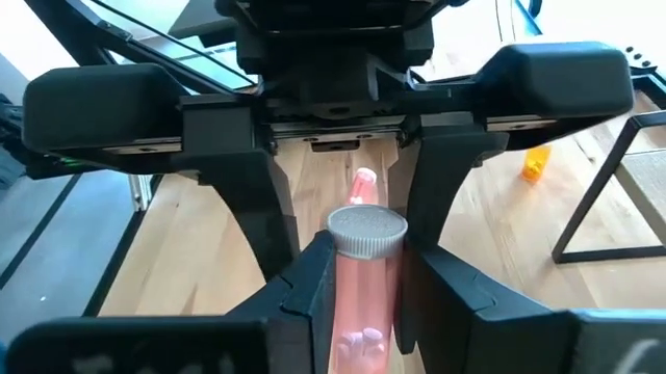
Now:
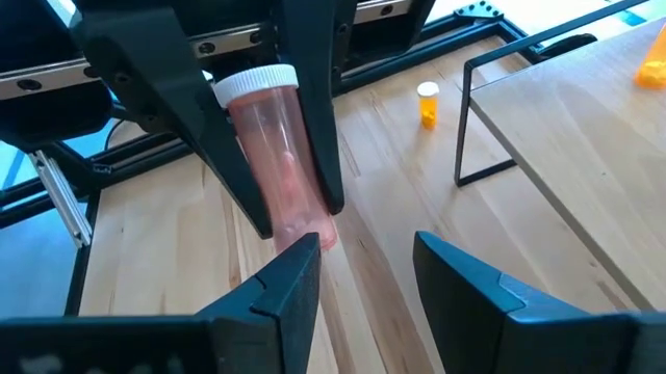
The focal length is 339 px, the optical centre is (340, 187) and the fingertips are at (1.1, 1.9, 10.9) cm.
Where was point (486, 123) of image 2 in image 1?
[633, 196]
